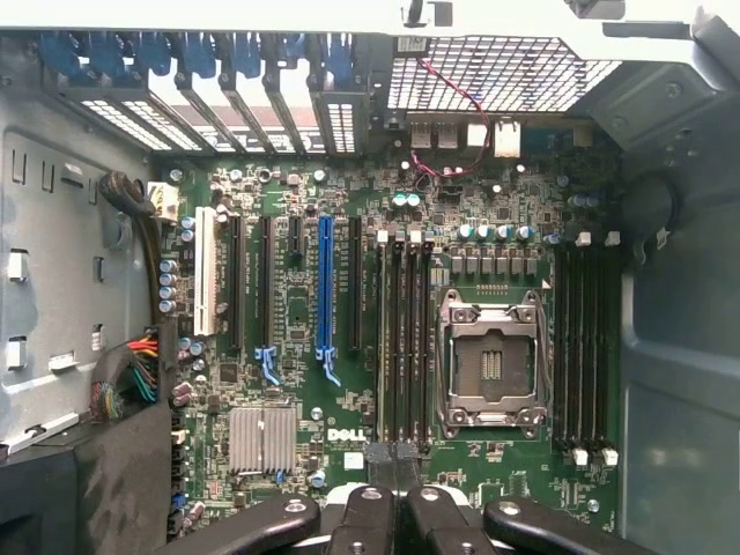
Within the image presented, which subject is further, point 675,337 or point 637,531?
point 637,531

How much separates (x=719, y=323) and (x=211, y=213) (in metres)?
0.31

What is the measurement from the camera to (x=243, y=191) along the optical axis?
31.9 cm

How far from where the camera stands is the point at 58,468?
0.636 feet

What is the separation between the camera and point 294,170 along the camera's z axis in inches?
12.58

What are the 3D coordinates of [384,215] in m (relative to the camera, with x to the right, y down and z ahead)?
(0.011, -0.047, 0.320)

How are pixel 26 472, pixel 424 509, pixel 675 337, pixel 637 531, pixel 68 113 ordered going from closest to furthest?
pixel 424 509 → pixel 26 472 → pixel 68 113 → pixel 675 337 → pixel 637 531

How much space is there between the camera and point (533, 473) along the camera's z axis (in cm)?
31.9

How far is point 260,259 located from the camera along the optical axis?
31.2 centimetres

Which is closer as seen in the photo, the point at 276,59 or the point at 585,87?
the point at 276,59

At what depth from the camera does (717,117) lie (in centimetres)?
21.1

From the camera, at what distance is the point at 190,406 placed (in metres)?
0.32

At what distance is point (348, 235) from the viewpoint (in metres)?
0.32

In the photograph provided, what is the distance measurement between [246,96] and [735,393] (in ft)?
0.92

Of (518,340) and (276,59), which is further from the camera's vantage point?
(518,340)

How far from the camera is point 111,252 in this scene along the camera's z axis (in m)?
0.27

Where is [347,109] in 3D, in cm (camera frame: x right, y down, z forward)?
(-1.1, -8.8, 23.1)

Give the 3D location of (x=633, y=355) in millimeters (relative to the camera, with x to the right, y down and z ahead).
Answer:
(180, 50, 307)

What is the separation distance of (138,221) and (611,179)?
32.6cm

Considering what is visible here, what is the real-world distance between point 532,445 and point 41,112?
0.35 metres

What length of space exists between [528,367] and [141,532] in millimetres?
262

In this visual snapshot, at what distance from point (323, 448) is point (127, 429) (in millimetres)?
129

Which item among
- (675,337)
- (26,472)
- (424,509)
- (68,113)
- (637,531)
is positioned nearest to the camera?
(424,509)
